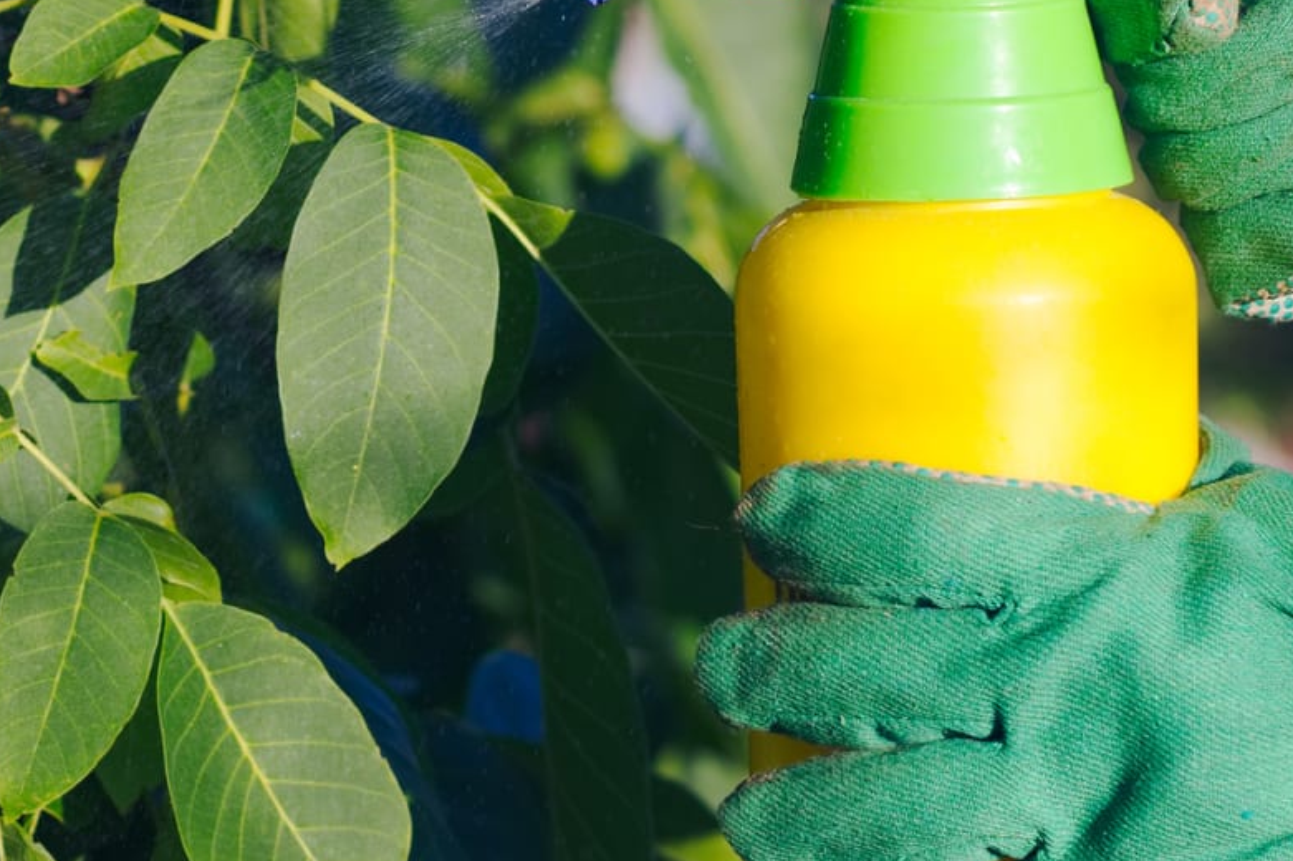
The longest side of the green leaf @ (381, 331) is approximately 9.9 centimeters.
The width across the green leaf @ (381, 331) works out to 4.9 centimeters.
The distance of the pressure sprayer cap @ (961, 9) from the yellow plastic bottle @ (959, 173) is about 3.9 centimeters.
